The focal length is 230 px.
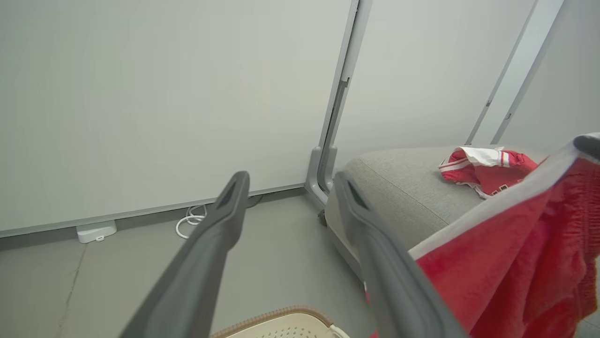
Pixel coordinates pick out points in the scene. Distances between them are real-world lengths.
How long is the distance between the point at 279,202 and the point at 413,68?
0.75 meters

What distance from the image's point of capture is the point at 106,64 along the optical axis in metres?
0.47

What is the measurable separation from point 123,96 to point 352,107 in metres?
0.69

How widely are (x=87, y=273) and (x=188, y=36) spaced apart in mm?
621

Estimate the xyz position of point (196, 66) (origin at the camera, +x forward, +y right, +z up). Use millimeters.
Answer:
(552, -253, 235)

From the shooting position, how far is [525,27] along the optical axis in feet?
3.44

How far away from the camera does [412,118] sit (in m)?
1.04

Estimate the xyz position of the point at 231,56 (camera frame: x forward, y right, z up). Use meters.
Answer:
(0.579, -0.175, 0.272)

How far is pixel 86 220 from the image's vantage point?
58.8 cm

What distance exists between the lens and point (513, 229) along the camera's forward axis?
0.17 metres

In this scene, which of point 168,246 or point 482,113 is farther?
point 482,113

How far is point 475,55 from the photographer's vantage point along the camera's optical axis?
3.312ft

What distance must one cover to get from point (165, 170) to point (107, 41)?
1.075 ft

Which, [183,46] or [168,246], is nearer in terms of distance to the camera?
[183,46]

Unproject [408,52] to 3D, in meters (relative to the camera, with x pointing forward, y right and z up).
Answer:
(0.838, 0.404, 0.410)

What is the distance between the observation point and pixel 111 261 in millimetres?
573

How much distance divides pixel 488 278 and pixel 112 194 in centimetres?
77.2

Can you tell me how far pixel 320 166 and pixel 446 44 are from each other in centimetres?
70.5

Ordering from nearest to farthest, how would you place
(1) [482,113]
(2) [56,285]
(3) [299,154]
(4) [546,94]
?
(2) [56,285] → (3) [299,154] → (4) [546,94] → (1) [482,113]

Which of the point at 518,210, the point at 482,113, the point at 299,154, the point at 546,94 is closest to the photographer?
the point at 518,210

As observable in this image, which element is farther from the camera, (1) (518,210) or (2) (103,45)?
(2) (103,45)

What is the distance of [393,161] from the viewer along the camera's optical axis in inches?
22.41

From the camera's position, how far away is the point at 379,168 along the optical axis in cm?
55.3
